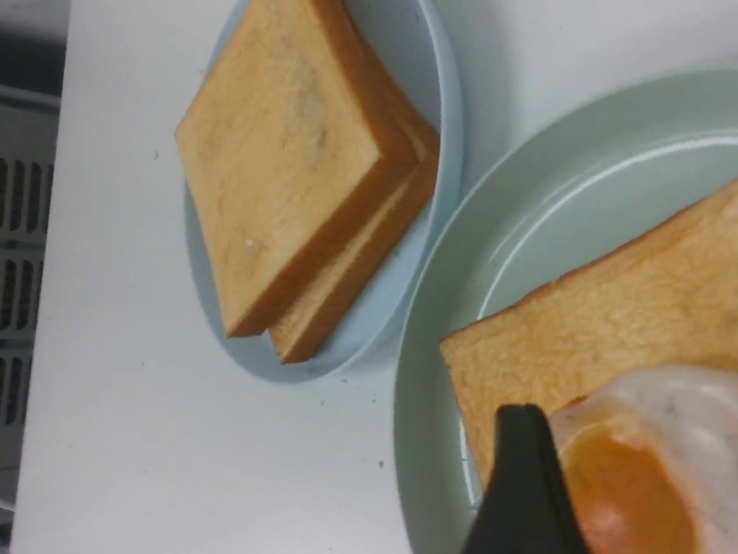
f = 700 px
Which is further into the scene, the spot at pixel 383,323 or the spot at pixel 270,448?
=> The spot at pixel 270,448.
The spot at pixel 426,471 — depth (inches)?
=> Around 9.8 in.
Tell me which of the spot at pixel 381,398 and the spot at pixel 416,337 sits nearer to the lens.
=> The spot at pixel 416,337.
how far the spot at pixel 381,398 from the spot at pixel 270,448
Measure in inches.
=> Around 3.4 in.
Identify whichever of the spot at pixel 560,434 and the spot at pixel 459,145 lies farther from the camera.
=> The spot at pixel 459,145.
